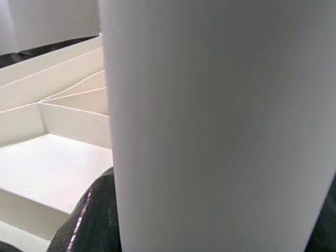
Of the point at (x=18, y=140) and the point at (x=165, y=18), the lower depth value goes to the point at (x=165, y=18).
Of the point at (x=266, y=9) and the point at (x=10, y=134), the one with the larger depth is the point at (x=10, y=134).
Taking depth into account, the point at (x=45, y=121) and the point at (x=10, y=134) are 0.035 m apart.
